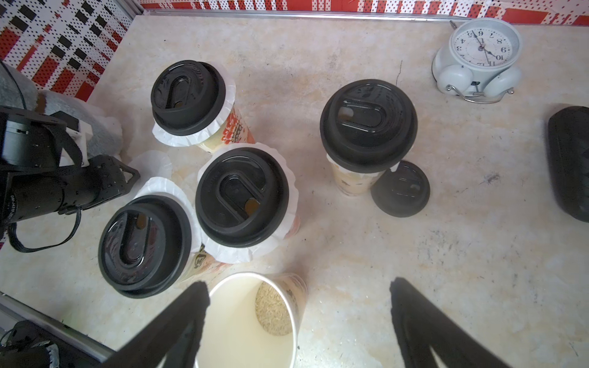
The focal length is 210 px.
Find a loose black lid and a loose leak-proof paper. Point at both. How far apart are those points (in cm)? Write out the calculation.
Loose black lid: at (400, 190), depth ≈ 33.0 cm
Loose leak-proof paper: at (154, 164), depth ≈ 44.2 cm
Gap across the image ≈ 47.4 cm
Depth gap = 44.2 − 33.0 = 11.2 cm
Distance = √(gap across the image² + depth gap²) = √(47.4² + 11.2²) = 48.7 cm
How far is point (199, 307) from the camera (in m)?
0.089
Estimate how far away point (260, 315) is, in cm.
27.7
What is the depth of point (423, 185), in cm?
32.8
